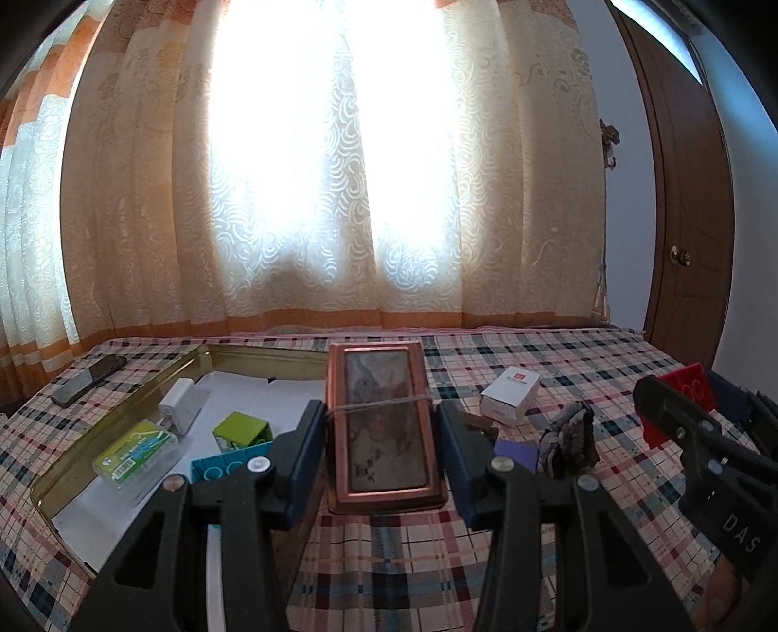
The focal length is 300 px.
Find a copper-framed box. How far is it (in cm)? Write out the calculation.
Pixel: (377, 372)
Opposite edges: (328, 428), (433, 427)
Apparent span = √((433 - 328)² + (428 - 427)²) = 105 px
Physical span ≈ 4.0 cm
Depth = focal length · physical span / apparent span = 300 · 4.0 / 105 = 11.4 cm
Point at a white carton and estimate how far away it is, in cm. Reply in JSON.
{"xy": [506, 398], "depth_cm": 26.5}
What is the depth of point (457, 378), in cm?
35.6
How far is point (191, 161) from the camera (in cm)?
35.1
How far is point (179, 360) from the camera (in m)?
0.281
